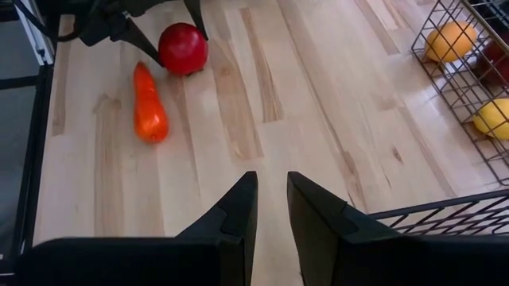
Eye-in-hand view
**Question:** How far should the jaws open to grab the carrot? Reply in plain English.
**Answer:** Probably around 3.4 centimetres.

